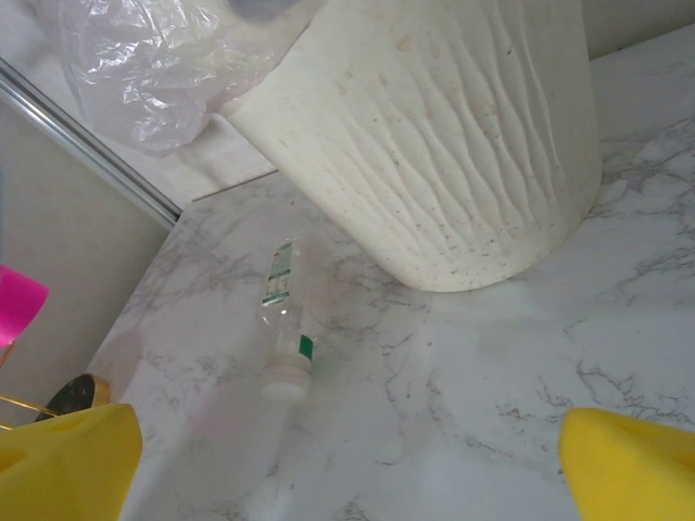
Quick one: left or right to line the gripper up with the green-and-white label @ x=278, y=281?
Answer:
Left.
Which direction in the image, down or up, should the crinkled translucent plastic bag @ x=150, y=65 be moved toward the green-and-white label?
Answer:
Down.
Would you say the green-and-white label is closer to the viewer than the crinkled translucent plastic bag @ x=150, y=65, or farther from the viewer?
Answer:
Farther.
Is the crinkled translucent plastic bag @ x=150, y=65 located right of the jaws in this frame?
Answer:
No.
